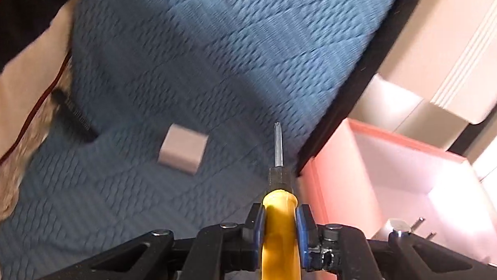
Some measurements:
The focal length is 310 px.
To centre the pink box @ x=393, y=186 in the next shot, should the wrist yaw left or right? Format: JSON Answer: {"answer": "right"}
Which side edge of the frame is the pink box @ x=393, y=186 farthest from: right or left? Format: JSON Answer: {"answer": "left"}
